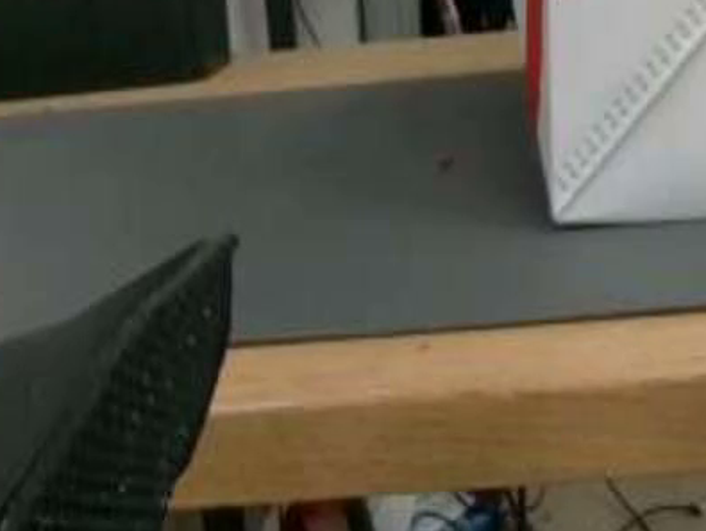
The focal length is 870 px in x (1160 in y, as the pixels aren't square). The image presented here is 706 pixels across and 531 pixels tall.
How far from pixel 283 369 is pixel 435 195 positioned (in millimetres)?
138

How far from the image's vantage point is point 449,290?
10.98 inches

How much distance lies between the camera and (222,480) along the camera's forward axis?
23.9 centimetres

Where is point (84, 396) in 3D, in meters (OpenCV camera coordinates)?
(-0.025, 0.009, 0.089)

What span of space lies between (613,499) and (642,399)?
1.46 m

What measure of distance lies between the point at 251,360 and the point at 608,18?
0.487 ft

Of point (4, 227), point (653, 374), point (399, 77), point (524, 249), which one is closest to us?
point (653, 374)

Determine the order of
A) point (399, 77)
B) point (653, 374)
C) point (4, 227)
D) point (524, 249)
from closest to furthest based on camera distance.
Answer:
1. point (653, 374)
2. point (524, 249)
3. point (4, 227)
4. point (399, 77)

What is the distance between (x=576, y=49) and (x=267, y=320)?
12.7cm

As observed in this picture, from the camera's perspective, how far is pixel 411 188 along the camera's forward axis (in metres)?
0.39

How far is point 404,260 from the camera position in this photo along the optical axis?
308mm

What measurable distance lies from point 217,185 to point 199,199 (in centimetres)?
2.4

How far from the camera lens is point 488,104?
1.711ft

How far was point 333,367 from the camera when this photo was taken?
247 millimetres

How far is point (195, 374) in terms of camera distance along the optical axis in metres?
0.11

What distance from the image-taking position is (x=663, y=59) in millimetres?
289

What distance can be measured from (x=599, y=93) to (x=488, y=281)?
0.07 m

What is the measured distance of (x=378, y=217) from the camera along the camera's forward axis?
1.172 ft

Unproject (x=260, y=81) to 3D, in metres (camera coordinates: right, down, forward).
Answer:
(-0.070, -0.110, 0.706)

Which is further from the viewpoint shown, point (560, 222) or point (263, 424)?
point (560, 222)

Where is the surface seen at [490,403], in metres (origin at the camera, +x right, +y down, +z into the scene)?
(0.036, 0.027, 0.219)

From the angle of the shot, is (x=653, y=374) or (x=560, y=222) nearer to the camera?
(x=653, y=374)
